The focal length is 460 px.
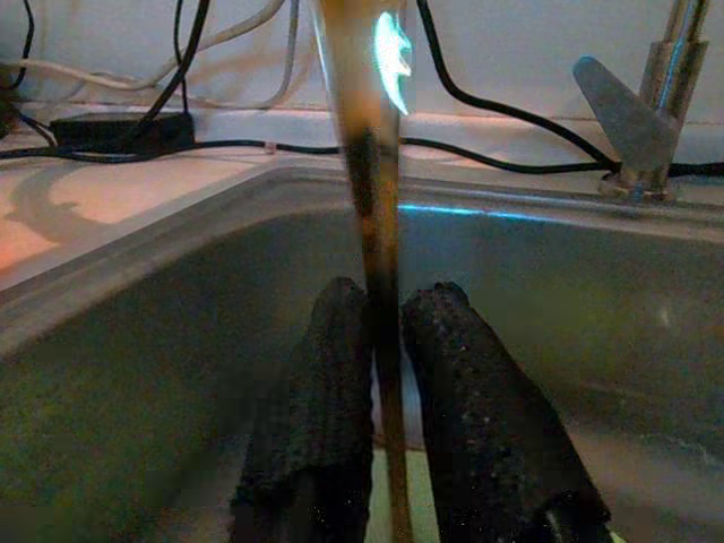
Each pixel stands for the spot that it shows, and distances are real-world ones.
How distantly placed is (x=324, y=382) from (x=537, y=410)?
0.100ft

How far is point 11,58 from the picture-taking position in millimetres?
539

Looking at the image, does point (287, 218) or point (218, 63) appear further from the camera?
point (218, 63)

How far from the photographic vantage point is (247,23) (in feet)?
1.212

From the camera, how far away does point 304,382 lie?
0.221 feet

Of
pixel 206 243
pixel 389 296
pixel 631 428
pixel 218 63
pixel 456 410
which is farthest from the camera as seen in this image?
pixel 218 63

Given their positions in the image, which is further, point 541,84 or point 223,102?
point 223,102

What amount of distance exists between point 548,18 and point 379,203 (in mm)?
316

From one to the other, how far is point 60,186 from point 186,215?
0.157 meters

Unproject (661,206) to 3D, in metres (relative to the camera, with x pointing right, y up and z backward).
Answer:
(0.183, 0.037, -0.274)

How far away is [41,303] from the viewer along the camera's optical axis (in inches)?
7.89

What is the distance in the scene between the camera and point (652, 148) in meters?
0.253

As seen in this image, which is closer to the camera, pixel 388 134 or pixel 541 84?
pixel 388 134

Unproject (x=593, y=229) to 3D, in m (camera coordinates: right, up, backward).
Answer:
(0.141, 0.023, -0.274)

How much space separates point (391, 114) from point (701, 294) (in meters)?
0.271

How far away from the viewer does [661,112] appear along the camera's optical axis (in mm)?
262

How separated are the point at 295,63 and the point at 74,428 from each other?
33.5cm

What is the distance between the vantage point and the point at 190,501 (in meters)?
0.272

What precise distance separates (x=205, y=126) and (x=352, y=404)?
458 mm

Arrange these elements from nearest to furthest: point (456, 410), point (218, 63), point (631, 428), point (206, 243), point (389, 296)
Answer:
point (456, 410), point (389, 296), point (206, 243), point (631, 428), point (218, 63)

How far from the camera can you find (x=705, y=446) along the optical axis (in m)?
0.295

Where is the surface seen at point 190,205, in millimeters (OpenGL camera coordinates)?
(-120, 44, -319)

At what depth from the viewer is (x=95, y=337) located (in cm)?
21.2
